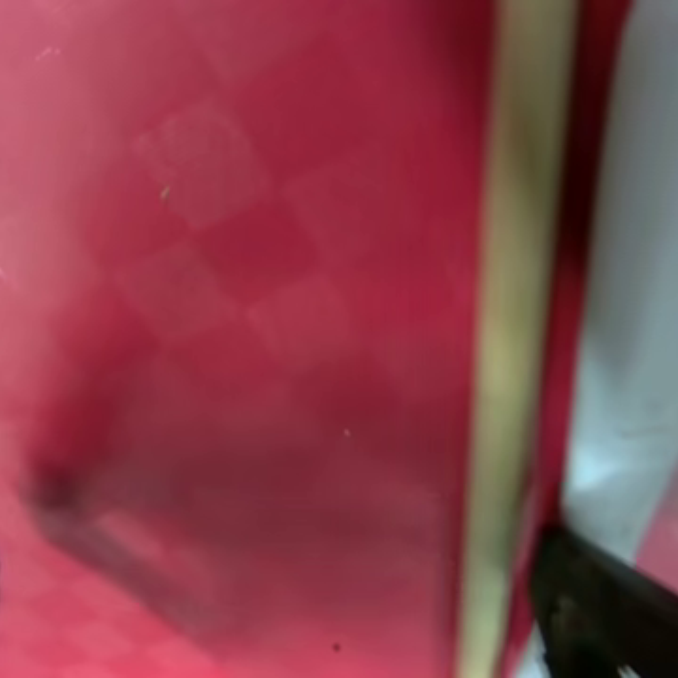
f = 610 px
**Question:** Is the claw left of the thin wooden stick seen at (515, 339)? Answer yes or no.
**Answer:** yes

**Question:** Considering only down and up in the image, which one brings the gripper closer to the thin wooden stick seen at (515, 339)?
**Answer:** up

